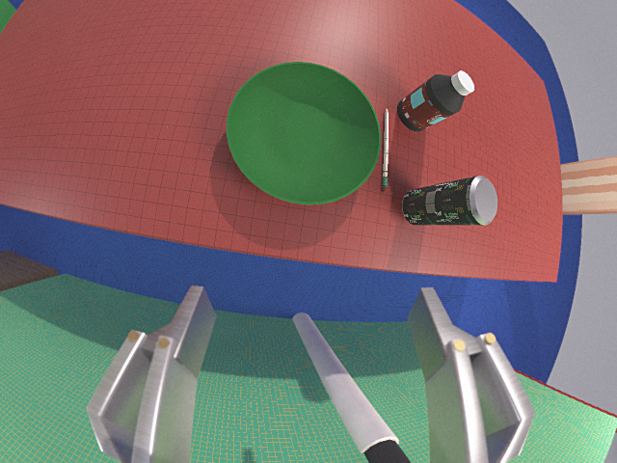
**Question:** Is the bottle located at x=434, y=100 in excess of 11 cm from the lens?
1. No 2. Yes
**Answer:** 2

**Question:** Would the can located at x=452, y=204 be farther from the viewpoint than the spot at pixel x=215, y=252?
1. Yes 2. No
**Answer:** 2

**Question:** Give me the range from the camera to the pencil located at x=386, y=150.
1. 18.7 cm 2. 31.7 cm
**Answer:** 2

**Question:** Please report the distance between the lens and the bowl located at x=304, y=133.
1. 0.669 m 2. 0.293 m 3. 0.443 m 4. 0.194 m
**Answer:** 2

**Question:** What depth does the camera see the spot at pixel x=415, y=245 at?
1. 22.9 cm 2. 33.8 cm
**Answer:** 2

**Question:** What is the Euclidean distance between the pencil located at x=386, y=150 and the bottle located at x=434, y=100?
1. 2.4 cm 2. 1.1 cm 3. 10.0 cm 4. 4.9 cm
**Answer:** 3

